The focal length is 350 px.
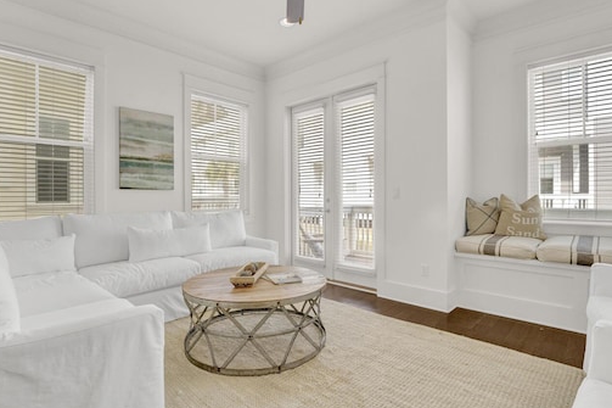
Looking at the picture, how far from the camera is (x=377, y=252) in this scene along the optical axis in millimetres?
3783

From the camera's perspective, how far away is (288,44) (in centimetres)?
423

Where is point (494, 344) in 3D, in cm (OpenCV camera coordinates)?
(136, 101, 254)

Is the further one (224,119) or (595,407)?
(224,119)

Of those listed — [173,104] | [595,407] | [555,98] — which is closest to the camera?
[595,407]

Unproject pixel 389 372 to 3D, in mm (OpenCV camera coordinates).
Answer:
(501, 996, 2110)

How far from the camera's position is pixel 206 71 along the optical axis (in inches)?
172

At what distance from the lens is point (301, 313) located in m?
2.52

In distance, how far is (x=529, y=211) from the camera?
327cm

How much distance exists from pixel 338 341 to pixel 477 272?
1.60 meters

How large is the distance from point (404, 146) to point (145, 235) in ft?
8.56

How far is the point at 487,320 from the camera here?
3022mm

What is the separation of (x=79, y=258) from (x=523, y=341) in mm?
3568

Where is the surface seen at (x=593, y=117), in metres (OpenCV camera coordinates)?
(2.57, -0.77, 3.09)

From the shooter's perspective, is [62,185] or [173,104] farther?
[173,104]

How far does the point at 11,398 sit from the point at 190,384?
902mm

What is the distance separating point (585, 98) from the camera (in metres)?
3.13

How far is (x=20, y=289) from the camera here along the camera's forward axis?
2286 mm

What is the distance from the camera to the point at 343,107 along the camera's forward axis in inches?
167

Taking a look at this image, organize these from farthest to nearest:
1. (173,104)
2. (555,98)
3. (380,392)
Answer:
(173,104) → (555,98) → (380,392)

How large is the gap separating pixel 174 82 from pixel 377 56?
2307mm

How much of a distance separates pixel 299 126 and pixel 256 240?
5.55 feet
